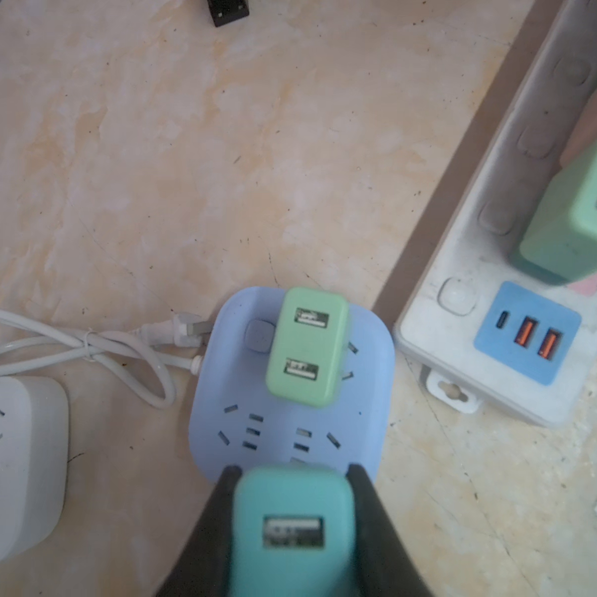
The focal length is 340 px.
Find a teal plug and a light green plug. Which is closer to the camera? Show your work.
Teal plug: at (294, 533), depth ≈ 6.9 cm
Light green plug: at (306, 351), depth ≈ 12.4 cm
Comparison: 6.9 < 12.4
Closer: teal plug
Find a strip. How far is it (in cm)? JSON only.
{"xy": [453, 332], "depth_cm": 15.7}
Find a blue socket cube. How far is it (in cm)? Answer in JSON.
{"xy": [368, 414], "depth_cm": 15.7}
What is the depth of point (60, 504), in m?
0.209
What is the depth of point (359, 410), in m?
0.158
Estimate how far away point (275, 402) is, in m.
0.168
